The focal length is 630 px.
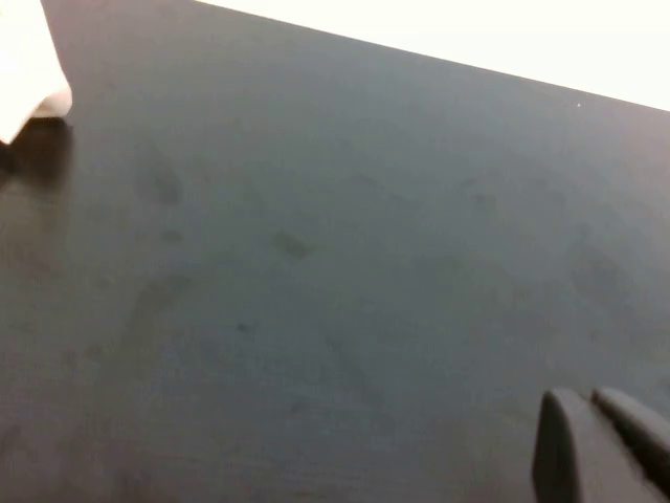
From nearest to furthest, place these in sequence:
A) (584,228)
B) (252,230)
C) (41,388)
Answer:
(41,388), (252,230), (584,228)

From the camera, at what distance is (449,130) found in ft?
1.524

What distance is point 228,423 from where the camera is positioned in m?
0.248

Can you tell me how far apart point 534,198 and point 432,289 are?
13.7 cm

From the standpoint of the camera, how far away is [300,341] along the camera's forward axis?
0.936ft

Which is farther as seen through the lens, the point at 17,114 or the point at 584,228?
the point at 584,228

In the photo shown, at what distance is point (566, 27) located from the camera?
1.759 ft

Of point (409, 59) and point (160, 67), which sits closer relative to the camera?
point (160, 67)

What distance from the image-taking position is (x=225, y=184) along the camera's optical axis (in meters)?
0.354

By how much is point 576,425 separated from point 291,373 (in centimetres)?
18.3

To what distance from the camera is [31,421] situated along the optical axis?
22.6 cm

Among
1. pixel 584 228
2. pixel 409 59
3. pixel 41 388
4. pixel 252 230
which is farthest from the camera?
pixel 409 59

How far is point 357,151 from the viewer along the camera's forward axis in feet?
1.355

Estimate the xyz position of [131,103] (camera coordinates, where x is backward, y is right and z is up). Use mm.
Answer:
(-389, -120, 95)

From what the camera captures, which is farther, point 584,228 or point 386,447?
point 584,228

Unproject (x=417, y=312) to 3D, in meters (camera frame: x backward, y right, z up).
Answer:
(-0.316, 0.046, -0.027)

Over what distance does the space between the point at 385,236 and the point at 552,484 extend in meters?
0.254

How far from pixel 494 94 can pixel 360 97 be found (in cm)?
13.0

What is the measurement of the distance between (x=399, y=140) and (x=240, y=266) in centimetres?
17.7

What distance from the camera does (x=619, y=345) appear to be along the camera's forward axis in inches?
13.17

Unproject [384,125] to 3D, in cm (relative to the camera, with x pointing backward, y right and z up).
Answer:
(-44.6, 4.1, 9.5)

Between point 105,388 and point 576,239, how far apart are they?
294mm

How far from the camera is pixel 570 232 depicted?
0.403 m
